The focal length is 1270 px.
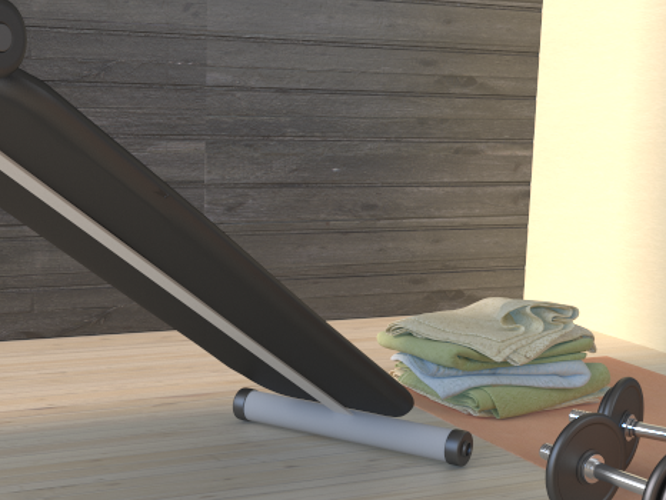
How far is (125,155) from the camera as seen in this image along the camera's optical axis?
1510mm

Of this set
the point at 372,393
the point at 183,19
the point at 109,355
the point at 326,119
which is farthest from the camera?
the point at 326,119

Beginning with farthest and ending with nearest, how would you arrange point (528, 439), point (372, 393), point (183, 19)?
point (183, 19) → point (528, 439) → point (372, 393)

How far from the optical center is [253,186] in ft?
11.1

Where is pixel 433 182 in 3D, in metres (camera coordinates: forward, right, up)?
(3.64, 0.29, 0.19)

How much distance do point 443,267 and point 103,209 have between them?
2141mm

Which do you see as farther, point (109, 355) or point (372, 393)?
point (109, 355)

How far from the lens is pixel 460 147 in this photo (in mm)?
3661

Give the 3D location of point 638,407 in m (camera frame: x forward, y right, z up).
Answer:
(2.25, 0.55, -0.28)

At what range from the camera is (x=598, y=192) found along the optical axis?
3512mm

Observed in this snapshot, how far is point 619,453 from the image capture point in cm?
203

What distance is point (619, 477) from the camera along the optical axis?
1925mm

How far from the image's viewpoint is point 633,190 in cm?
338

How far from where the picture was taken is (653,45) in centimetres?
330

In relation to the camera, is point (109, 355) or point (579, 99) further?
point (579, 99)

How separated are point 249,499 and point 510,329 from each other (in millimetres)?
872

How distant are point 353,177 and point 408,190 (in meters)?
0.18

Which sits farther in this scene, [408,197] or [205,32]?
[408,197]

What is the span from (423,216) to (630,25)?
2.53 ft

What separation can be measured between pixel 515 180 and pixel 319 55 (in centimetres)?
74

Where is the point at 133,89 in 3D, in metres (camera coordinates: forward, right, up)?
(3.20, -0.50, 0.40)

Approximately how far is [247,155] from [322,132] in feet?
0.74

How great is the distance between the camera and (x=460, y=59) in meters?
3.62
